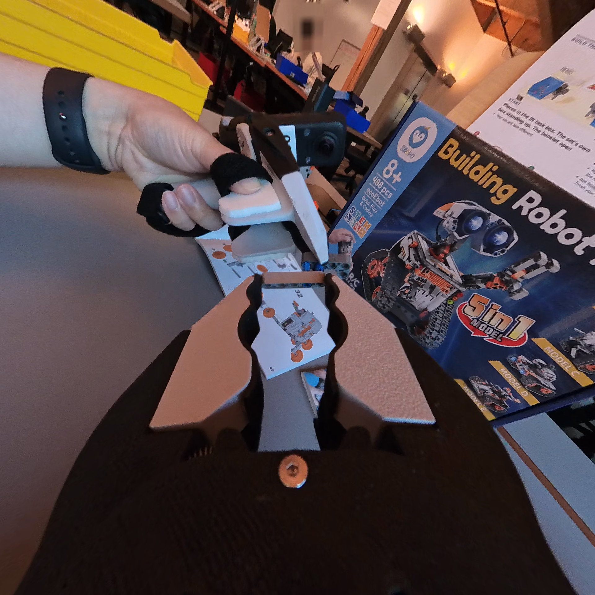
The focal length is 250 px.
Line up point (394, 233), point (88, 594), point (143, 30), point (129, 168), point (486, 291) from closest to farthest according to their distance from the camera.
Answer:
1. point (88, 594)
2. point (129, 168)
3. point (486, 291)
4. point (394, 233)
5. point (143, 30)

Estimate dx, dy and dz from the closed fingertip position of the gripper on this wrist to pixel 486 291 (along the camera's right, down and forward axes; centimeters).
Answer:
(19.2, 0.7, 9.8)

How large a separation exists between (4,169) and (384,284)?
417 mm

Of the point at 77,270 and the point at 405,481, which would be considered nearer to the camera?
the point at 405,481

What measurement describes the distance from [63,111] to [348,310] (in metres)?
0.226

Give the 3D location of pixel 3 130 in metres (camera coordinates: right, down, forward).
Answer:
(-0.190, -0.108, 0.162)

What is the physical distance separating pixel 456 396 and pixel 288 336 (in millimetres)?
201

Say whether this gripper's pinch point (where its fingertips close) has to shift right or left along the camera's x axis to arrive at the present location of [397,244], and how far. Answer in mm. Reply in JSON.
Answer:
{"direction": "right", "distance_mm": 129}

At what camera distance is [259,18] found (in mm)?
2617

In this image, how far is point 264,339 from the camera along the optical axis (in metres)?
0.245

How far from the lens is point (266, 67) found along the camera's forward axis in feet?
8.149

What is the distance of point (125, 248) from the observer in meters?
0.240

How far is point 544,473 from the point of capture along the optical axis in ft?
1.026

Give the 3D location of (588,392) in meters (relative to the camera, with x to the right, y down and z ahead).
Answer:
(0.240, 0.078, 0.206)

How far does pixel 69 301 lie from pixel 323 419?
0.710ft

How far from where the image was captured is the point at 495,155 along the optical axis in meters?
0.237

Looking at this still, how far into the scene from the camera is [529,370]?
9.12 inches

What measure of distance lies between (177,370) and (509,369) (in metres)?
0.298

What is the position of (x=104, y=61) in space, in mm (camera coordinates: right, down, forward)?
(-254, -310, 329)

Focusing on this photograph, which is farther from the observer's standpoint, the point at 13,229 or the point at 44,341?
the point at 13,229

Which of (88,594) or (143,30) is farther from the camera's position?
(143,30)

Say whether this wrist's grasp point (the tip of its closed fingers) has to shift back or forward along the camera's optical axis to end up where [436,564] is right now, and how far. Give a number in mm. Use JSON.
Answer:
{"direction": "back", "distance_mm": 114}

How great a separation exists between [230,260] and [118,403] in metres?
0.236

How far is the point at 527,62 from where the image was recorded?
32.7 cm

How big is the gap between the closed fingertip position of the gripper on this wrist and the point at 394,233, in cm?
22.0

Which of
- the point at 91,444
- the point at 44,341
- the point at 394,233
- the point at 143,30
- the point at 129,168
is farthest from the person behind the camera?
the point at 143,30

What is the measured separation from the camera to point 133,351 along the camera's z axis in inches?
7.20
